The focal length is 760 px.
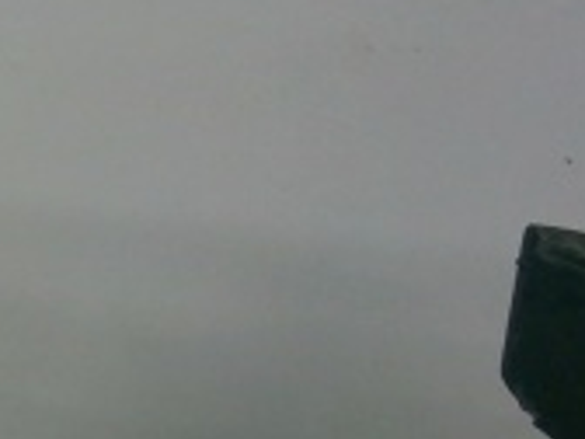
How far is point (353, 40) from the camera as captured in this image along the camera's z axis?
20.9 cm

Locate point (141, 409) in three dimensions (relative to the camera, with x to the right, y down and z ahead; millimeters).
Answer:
(-31, 39, 151)

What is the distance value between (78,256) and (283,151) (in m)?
0.06

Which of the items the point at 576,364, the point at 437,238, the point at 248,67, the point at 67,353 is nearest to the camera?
the point at 576,364

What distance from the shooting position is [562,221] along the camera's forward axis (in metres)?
0.18

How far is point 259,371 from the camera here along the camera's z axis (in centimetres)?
15.8

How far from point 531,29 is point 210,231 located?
10.3 cm

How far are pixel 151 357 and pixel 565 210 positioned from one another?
98 millimetres

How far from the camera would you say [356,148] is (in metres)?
0.19

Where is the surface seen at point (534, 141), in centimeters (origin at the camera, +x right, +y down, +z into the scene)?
(5.5, -1.9, 19.5)

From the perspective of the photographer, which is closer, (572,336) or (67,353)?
(572,336)

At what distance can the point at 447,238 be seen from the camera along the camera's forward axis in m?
0.18

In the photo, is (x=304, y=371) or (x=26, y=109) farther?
(x=26, y=109)

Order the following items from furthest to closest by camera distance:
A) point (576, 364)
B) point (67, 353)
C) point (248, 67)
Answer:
point (248, 67) → point (67, 353) → point (576, 364)

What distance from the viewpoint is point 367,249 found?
17.6 centimetres

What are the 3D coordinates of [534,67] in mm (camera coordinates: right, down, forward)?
(58, -38, 208)

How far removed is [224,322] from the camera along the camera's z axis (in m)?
0.16

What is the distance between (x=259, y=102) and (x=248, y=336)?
6.4 centimetres

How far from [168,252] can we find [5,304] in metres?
0.04

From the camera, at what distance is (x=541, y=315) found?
0.10 metres

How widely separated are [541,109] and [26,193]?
0.13 metres

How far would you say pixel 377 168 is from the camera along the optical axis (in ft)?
0.62

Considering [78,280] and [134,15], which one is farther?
[134,15]
